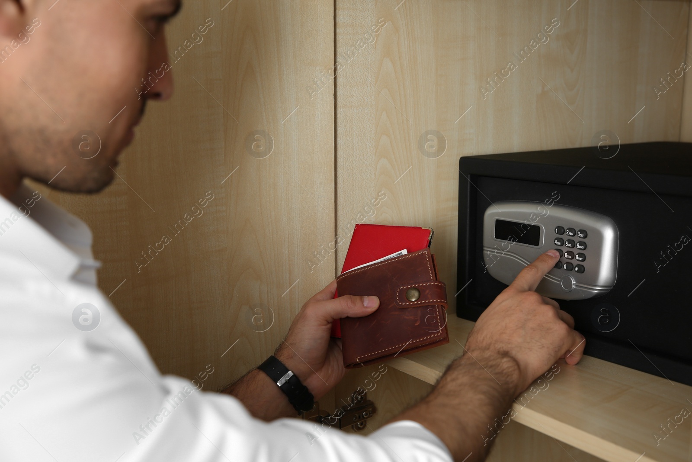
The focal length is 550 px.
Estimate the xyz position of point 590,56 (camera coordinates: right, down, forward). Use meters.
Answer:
(0.47, -0.33, 1.04)

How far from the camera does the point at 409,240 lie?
0.75m

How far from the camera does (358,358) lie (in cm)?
71

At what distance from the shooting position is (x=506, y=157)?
84cm

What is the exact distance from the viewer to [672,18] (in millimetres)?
1163

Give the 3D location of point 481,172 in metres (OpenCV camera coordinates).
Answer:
(0.20, -0.09, 0.82)

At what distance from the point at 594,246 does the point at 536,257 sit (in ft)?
0.27

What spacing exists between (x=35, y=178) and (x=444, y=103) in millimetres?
606

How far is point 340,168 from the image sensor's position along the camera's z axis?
810 millimetres

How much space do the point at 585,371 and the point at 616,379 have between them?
0.04m

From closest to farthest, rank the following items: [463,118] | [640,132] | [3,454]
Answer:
[3,454]
[463,118]
[640,132]

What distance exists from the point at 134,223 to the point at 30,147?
225 millimetres

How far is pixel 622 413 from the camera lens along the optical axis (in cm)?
59

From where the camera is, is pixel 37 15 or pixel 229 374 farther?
pixel 229 374

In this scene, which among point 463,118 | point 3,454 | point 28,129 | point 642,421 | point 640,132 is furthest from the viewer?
point 640,132

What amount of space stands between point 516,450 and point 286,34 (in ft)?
2.77

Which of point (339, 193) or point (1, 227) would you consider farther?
point (339, 193)

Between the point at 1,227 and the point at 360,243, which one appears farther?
the point at 360,243

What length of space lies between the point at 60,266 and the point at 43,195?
0.21 meters

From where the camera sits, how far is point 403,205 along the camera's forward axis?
0.86 m

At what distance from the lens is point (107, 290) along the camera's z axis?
661mm

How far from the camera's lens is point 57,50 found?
0.43 metres

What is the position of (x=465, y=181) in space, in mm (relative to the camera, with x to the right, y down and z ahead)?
(185, -77, 849)
